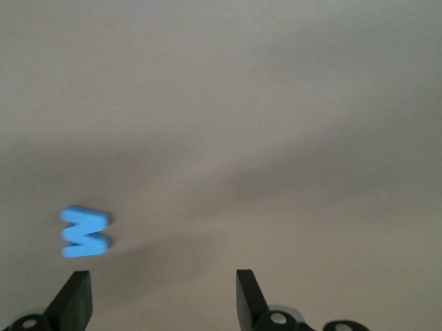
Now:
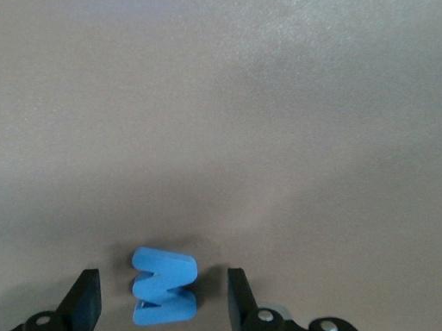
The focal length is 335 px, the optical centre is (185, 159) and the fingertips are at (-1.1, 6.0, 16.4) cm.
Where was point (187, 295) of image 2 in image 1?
[99, 237]
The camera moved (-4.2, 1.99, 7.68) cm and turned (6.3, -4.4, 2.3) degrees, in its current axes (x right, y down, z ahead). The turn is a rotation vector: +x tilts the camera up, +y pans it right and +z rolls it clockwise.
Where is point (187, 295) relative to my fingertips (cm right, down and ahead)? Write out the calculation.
Match in image 1: (99, 237)
Lens distortion: small
Without the rotation = (99, 237) rotated by (-6.3, 4.4, -2.3) degrees = (128, 278)
Disparity in x = 128 − 187 = -59 px
Pixels from centre = 128 − 185 = -57 px
Depth = (focal length × move right − pixels from centre × move ahead) ÷ disparity = (335 × (-4.2) − (-57) × 7.68) ÷ (-59) = (-1407 − (-437.76)) ÷ (-59) = -969.24 ÷ (-59) = 16.4 cm
Right of the camera = (x − centre x) × depth ÷ focal length = (187 − 185) × 16.4 ÷ 335 = 0.1 cm
Down from the camera = (y − centre y) × depth ÷ focal length = (295 − 159) × 16.4 ÷ 335 = 6.7 cm
Offset = (right, down, depth) − fingertips = (0.1, 6.7, 16.4) − (-1.1, 6.0, 16.4) = (1.2, 0.7, 0.0) cm
Between the fingers? yes
